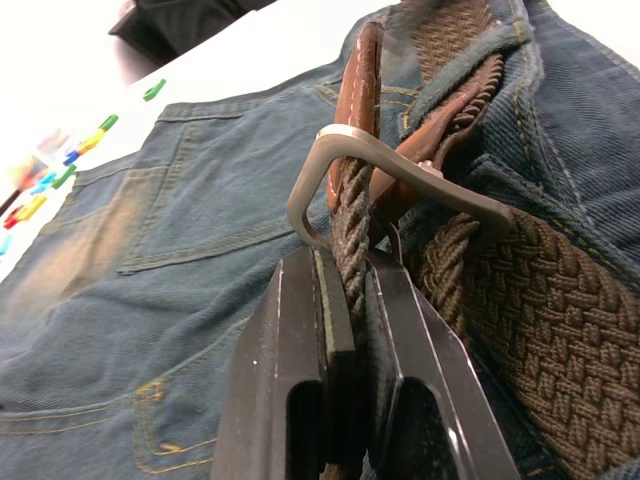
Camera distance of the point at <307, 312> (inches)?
2.6 inches.
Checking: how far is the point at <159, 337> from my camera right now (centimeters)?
20.4 centimeters from the camera.
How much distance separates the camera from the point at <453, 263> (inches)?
Looks like 3.4 inches.
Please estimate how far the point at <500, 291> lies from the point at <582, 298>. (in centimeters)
Close to 1.7 centimeters.
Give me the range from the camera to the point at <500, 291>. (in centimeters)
9.7 centimeters, roughly.
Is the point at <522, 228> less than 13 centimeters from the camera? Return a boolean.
true
